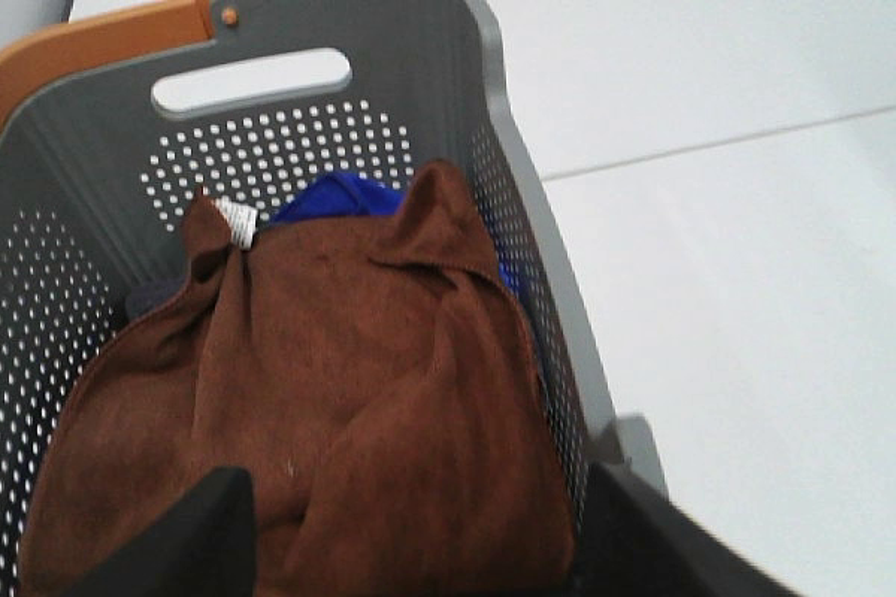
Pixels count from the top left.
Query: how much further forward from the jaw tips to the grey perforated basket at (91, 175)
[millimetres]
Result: 349 mm
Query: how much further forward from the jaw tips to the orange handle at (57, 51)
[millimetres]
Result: 325 mm
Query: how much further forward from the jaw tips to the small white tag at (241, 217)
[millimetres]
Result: 359 mm
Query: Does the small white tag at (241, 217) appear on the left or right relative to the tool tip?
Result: Left
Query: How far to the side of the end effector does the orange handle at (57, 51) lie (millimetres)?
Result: Left by 187 mm
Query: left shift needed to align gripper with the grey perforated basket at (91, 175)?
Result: Yes
